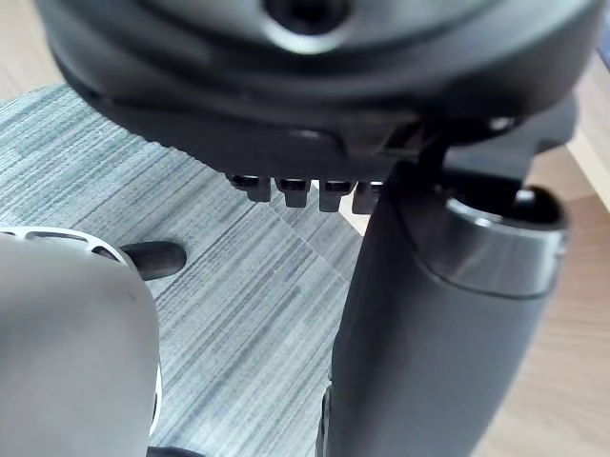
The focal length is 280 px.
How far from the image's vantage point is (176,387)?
0.522 meters

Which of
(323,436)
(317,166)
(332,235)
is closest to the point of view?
(317,166)

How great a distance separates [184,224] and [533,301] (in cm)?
59.2

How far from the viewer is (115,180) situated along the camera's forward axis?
1.697ft

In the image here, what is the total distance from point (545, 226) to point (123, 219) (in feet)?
2.017

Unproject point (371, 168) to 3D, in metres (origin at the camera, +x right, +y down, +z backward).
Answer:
(0.012, -0.016, -0.060)

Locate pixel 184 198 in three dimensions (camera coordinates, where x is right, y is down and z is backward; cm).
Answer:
(-26.2, -8.9, -56.0)

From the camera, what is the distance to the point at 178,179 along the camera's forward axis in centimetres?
55.8

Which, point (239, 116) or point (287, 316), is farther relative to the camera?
point (287, 316)

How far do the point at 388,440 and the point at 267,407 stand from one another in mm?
605

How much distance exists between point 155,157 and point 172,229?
14.3 cm

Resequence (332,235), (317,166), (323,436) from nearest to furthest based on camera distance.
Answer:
(317,166) < (323,436) < (332,235)

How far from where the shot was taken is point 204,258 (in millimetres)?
563

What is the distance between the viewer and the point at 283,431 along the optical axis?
1.913 feet

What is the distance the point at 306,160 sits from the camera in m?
0.062

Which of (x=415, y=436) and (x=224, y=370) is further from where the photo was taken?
(x=224, y=370)

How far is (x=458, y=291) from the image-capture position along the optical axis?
0.045 metres

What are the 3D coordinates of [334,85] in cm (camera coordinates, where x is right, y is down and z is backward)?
(0.2, -2.3, -4.1)

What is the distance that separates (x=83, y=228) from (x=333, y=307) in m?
0.505

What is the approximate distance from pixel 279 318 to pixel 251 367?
109 mm

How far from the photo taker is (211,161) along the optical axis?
0.238ft

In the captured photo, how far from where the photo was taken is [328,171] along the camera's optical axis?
68mm
